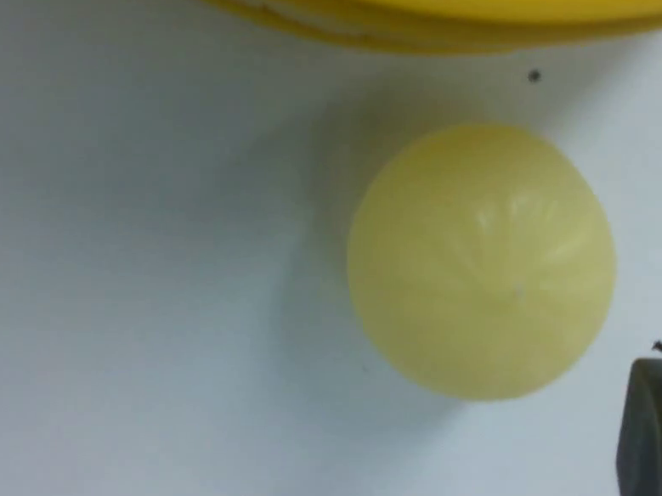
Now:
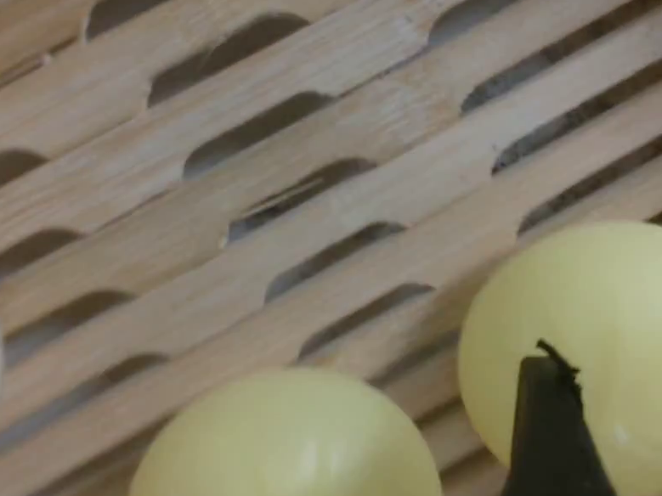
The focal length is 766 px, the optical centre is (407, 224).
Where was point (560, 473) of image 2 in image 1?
on the gripper
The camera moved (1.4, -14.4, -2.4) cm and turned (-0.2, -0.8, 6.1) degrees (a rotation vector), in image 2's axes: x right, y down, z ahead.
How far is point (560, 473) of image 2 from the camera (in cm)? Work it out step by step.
Match in image 1: it moves with the camera, so can't triangulate
Depth ≈ 8.6 cm
